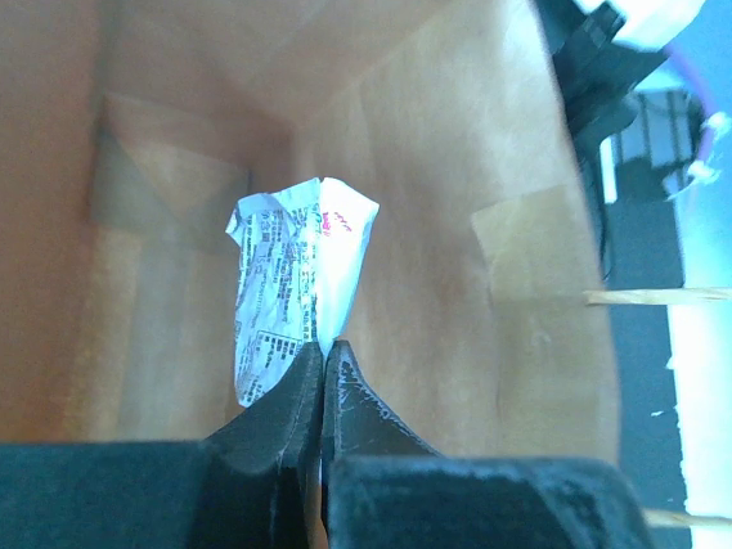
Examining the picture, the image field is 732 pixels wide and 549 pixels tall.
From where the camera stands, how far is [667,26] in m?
0.21

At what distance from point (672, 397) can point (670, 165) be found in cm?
15.1

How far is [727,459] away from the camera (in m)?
0.29

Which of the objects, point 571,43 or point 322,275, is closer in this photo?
point 322,275

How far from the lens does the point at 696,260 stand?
31.9 centimetres

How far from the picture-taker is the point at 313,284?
0.14m

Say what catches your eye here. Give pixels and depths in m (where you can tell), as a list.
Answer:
- kraft wall [452, 148]
- white printed packet [291, 277]: 0.149 m

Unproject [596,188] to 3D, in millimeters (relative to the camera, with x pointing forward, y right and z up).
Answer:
(338, 155, 58)

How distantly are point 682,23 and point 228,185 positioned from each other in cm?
30.4

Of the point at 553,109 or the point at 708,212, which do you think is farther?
the point at 708,212

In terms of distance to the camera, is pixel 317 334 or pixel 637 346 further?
pixel 637 346

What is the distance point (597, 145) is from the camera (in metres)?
0.26

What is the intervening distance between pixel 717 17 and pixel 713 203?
13.9 centimetres

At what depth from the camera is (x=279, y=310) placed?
15.1cm

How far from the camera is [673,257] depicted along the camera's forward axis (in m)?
0.32

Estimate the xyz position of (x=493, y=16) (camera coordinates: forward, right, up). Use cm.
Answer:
(23.7, 6.1, 12.4)

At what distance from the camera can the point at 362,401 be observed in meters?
0.10

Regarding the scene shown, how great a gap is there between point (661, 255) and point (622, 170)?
62 millimetres
